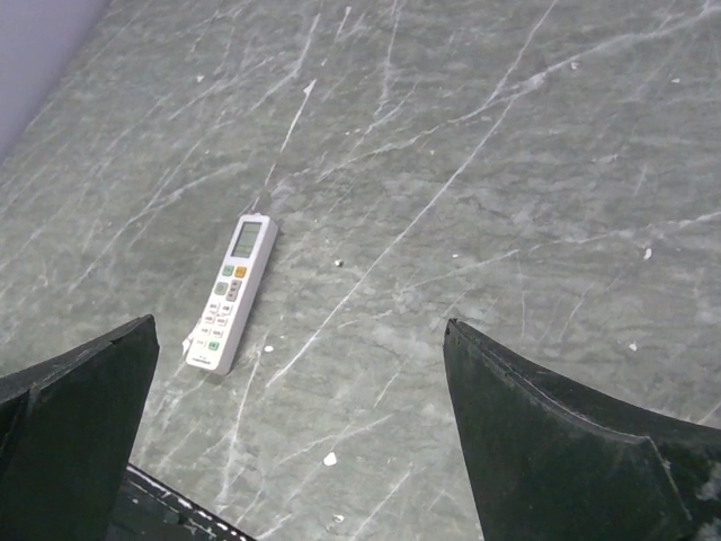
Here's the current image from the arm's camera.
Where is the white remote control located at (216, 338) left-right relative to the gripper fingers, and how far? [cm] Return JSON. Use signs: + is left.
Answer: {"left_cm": 8.0}
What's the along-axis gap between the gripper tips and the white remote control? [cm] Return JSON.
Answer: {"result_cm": 14.2}
